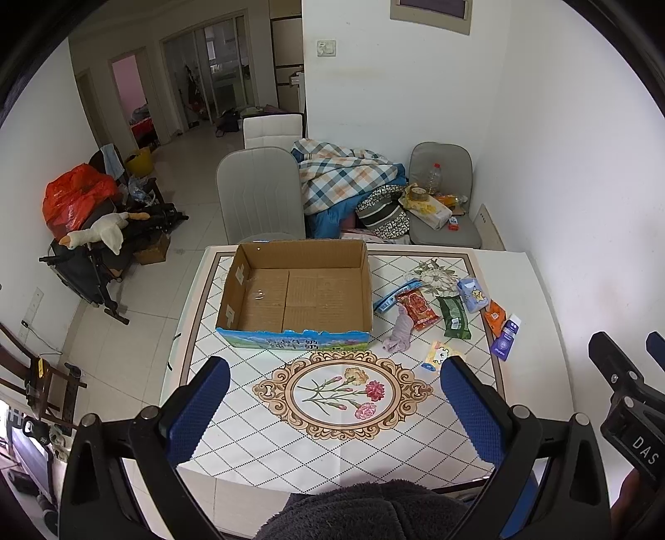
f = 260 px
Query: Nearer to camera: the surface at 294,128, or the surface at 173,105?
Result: Going with the surface at 294,128.
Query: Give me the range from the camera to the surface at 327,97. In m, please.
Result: Depth: 1.024 metres.
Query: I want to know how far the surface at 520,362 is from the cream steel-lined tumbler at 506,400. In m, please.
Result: I can't see the cream steel-lined tumbler here.
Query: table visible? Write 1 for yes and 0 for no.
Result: 1
